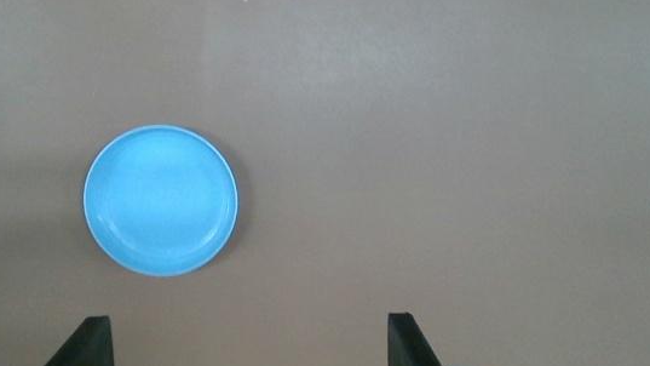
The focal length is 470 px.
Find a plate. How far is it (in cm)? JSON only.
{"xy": [161, 192], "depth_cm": 61.8}
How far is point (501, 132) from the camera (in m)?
0.644
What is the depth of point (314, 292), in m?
0.655
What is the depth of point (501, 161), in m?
0.648
